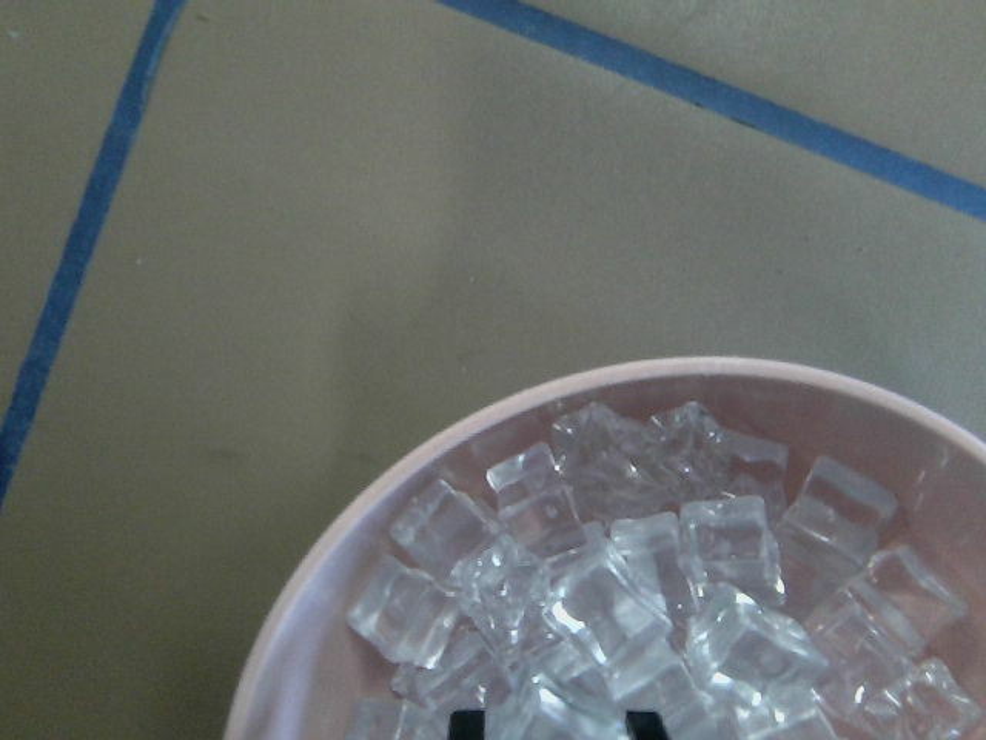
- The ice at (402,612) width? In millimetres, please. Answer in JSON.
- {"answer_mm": 27}
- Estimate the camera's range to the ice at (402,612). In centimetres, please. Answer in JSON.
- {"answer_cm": 19.8}
